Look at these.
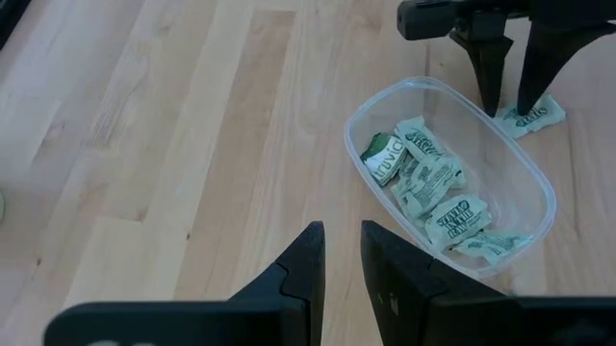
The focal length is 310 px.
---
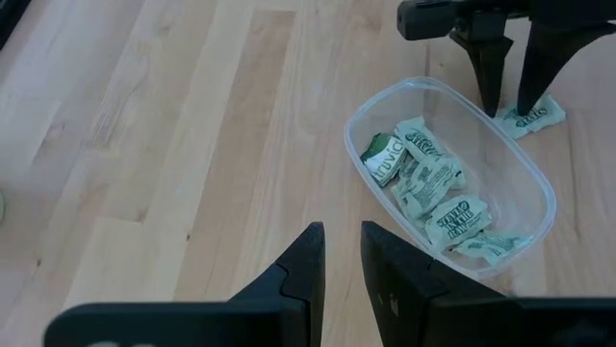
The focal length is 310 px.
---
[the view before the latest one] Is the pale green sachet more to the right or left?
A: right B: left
A: right
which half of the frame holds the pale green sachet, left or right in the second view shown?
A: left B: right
B: right
